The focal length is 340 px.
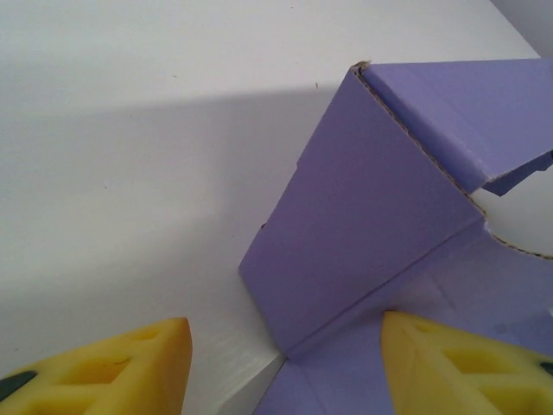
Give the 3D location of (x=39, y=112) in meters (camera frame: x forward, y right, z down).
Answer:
(0.145, -0.101, -0.041)

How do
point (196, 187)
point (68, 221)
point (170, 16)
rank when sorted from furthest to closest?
point (170, 16) > point (196, 187) > point (68, 221)

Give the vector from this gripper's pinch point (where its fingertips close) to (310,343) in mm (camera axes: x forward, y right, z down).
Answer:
(26, 11, 13)

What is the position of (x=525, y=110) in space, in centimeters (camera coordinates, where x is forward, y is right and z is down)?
(8.8, 6.6, -2.6)

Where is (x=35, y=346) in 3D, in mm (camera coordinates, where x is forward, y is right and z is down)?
(110, -78, 46)

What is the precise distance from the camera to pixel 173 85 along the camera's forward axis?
18.6 centimetres

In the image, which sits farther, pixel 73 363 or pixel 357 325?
pixel 357 325

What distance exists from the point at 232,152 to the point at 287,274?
0.087 meters

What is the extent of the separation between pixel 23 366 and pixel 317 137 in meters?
0.116

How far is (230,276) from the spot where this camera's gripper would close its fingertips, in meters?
0.062

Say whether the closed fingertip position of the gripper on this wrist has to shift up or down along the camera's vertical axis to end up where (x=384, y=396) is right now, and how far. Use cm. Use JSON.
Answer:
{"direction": "down", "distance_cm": 4.2}

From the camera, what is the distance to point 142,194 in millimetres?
150

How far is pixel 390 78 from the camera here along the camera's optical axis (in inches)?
2.97

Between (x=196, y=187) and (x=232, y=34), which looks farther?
(x=232, y=34)

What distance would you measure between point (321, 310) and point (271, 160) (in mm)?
106

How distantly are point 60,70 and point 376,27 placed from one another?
294 mm

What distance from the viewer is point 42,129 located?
0.469 feet

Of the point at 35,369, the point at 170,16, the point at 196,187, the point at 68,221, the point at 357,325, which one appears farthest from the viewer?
the point at 170,16

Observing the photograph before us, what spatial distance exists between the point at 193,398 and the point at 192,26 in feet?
0.681

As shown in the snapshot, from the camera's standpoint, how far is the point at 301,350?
4.94 inches

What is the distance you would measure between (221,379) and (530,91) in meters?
0.142

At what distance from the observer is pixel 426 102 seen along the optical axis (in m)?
0.073

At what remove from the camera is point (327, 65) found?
0.869 feet

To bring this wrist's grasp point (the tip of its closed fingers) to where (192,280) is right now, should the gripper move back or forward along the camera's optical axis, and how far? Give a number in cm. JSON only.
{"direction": "forward", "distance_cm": 5.0}

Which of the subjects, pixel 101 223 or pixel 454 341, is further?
pixel 101 223

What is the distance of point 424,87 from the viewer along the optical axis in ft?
0.256

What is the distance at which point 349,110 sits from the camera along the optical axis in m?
0.081
